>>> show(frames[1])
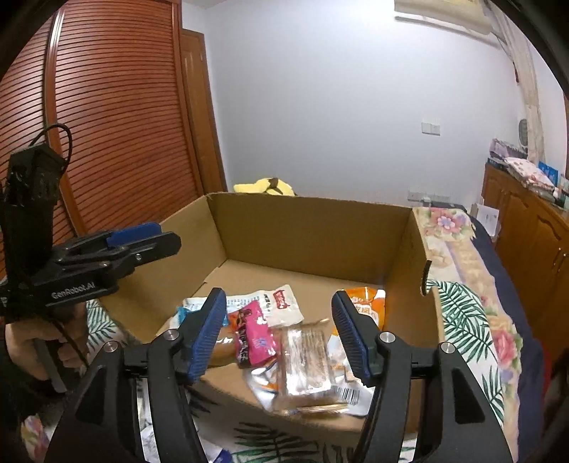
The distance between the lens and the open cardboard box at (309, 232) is 0.298 metres.
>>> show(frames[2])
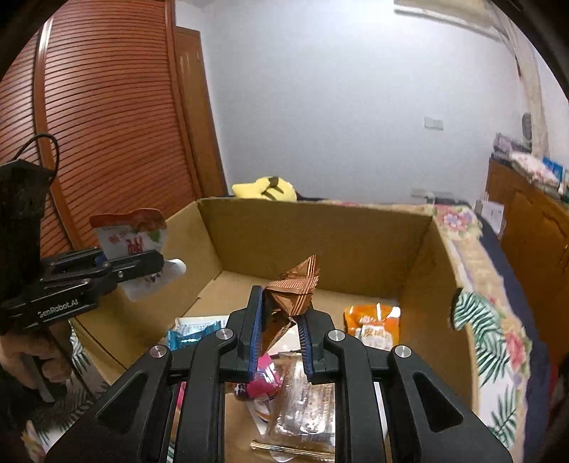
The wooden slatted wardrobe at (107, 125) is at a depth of 0.561 metres.
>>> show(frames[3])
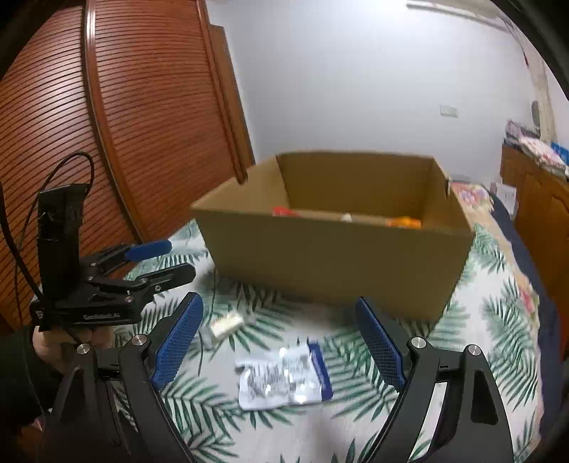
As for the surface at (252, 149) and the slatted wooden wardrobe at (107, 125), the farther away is the surface at (252, 149).
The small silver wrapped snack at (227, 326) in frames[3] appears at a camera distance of 0.234 metres.
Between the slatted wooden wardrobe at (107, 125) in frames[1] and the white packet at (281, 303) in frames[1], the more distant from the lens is the slatted wooden wardrobe.
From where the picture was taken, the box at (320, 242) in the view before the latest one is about 0.258 metres away.
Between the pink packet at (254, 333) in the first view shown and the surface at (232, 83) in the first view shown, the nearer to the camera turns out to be the pink packet at (254, 333) in the first view shown.
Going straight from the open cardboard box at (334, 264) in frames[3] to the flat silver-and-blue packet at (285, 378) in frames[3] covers 0.119 metres.
